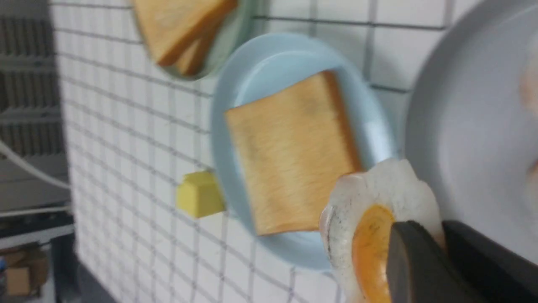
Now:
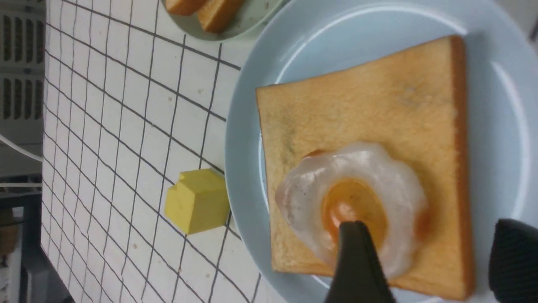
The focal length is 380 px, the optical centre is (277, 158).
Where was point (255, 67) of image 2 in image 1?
[222, 96]
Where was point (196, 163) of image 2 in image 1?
[194, 169]
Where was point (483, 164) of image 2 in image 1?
[360, 141]
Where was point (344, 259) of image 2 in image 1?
on the gripper
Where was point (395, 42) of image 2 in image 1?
[302, 72]
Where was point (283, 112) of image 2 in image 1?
[243, 125]
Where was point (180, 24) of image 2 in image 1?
[166, 72]
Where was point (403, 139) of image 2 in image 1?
[312, 133]
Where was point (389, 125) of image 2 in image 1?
[303, 125]
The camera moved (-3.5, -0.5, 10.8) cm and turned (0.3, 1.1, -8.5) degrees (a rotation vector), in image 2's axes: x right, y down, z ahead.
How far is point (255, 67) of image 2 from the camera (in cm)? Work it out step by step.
Same point in image 1: (222, 96)
Lens distortion: small
Without the rotation = (222, 96) rotated by (-0.3, -1.1, 8.5) degrees = (224, 90)
Shift in x = 224 − 255 = -31 px
Pixels from centre = 224 − 277 = -53 px
Depth = (focal length × move right − pixels from centre × move ahead) ÷ shift = (380 × (-3.5) − (-53) × 10.8) ÷ (-31) = (-1330 − (-572.4)) ÷ (-31) = -757.6 ÷ (-31) = 24.4 cm
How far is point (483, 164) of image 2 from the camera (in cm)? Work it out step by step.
Same point in image 1: (360, 141)
Lens distortion: small
Without the rotation = (360, 141) rotated by (-0.3, -1.1, 8.5) degrees = (354, 155)
Shift in x = 354 − 483 = -129 px
Pixels from centre = 354 − 277 = 77 px
Depth = (focal length × move right − pixels from centre × move ahead) ÷ shift = (380 × (-3.5) − 77 × 10.8) ÷ (-129) = (-1330 − 831.6) ÷ (-129) = -2161.6 ÷ (-129) = 16.8 cm
